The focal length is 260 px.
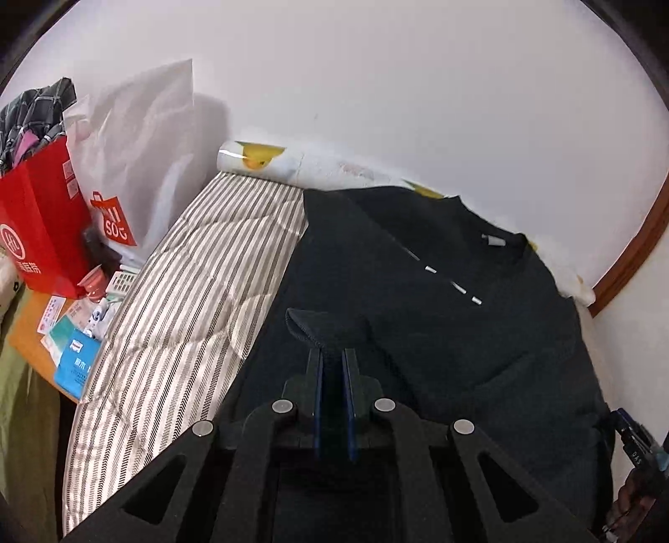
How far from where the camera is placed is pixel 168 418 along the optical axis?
12.4 cm

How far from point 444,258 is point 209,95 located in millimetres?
391

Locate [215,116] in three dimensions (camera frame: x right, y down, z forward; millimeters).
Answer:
(-164, -246, 279)

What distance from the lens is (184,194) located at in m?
0.294

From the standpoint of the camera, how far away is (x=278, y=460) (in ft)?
0.190

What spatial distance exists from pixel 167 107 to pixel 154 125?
2.7 cm

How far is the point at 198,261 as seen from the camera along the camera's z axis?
0.207 m

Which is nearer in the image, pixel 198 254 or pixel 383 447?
pixel 383 447

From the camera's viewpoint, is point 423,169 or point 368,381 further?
point 423,169

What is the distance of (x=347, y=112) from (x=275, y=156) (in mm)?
113

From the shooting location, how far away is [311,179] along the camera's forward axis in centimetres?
30.5

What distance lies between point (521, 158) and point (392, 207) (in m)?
0.257

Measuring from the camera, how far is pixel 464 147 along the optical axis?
29.0 centimetres

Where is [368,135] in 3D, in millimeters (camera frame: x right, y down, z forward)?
(53, -207, 301)

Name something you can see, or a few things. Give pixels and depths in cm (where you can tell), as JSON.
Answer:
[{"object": "striped bed cover", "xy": [188, 284], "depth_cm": 19.0}, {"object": "patterned pillow", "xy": [259, 161], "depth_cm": 28.8}, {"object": "black T-shirt", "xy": [439, 318]}, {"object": "red bag", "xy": [42, 222]}, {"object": "white shopping bag", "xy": [138, 159], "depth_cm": 21.8}]

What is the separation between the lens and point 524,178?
299 mm

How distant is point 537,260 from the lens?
0.333m

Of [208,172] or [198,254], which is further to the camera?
[208,172]
